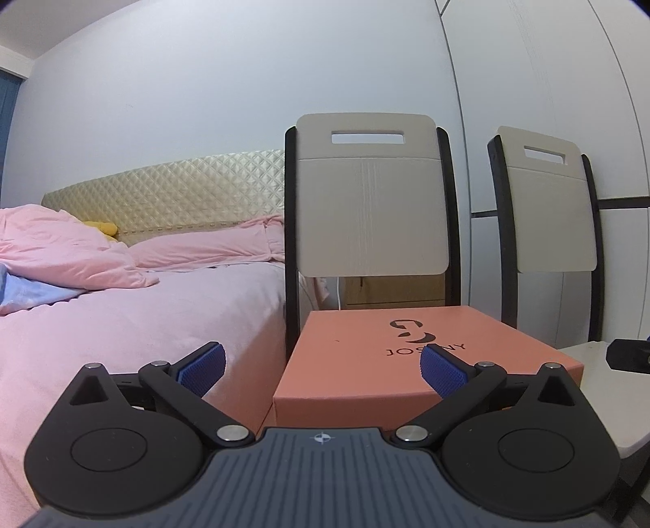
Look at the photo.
camera depth of the point at (480, 397) = 7.3 cm.
the point at (508, 132) z distance from camera = 55.0 cm.
measured depth of the point at (181, 122) = 139.8 cm.
Euclidean the point at (510, 180)–the point at (508, 132) = 12.4 cm.
camera-to-point at (320, 332) distance = 40.8 cm.
